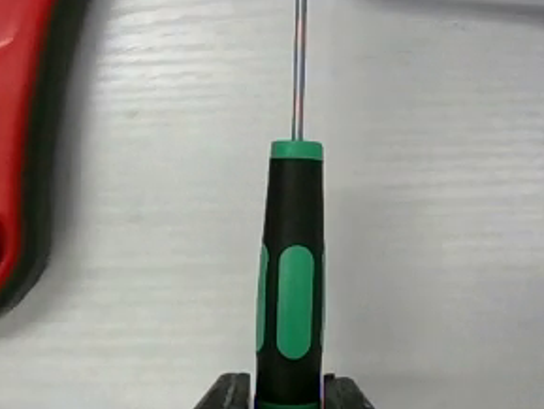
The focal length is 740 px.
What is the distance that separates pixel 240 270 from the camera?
185 millimetres

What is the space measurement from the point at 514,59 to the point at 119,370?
0.12 metres

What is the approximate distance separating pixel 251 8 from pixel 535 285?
0.10m

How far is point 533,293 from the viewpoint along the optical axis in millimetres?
183

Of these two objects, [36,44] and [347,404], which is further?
[36,44]

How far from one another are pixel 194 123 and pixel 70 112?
3.1cm

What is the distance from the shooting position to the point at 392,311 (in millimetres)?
184

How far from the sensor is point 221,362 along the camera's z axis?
0.611 ft

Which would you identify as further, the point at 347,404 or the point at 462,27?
the point at 462,27

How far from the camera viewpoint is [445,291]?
184 mm

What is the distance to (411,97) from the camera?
0.18m

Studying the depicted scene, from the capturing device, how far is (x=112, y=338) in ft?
0.61

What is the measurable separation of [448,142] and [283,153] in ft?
0.20

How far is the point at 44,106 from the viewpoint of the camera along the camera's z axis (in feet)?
0.56

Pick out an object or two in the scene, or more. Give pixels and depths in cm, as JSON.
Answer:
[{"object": "black-and-green screwdriver", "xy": [292, 283], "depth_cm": 13.4}]

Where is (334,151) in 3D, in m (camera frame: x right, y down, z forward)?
(0.015, -0.013, 0.184)

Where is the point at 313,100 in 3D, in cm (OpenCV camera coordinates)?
(1.0, -2.5, 18.4)
